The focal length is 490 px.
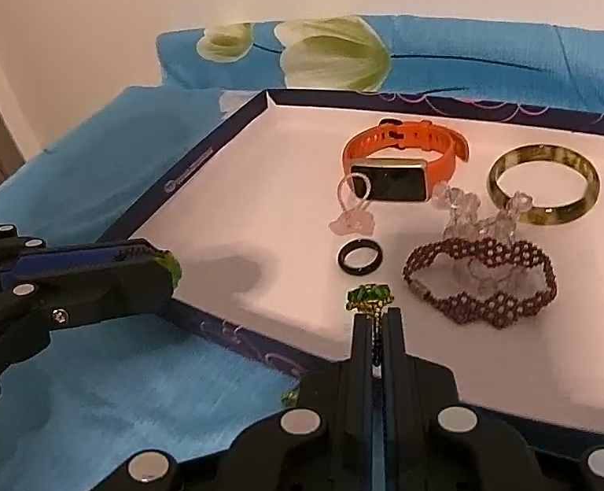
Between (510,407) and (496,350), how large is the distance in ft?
0.089

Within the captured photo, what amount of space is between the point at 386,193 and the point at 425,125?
57 millimetres

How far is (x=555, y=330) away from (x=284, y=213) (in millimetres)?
164

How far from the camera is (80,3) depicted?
0.644m

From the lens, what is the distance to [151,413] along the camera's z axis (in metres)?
0.208

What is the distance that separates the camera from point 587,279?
0.189 meters

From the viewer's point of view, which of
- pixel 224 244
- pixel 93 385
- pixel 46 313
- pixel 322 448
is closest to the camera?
pixel 322 448

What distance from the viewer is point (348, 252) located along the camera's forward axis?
243 millimetres

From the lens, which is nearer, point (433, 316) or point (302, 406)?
point (302, 406)

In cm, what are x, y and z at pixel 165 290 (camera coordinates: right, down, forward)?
(-4.6, 1.6, 15.8)

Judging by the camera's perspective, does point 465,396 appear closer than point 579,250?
Yes

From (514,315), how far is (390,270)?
2.56 inches

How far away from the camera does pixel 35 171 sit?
44.4 cm

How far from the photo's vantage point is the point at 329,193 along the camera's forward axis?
0.284 m

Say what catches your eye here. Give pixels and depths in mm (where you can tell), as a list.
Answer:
- maroon beaded bracelet (479, 282)
- black ring (360, 255)
- orange watch (405, 159)
- green bead charm (369, 296): 131 mm
- green bangle (543, 185)

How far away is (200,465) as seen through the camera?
78 mm

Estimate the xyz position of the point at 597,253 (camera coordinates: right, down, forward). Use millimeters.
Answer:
(138, 6, 197)

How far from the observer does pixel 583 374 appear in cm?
16.0
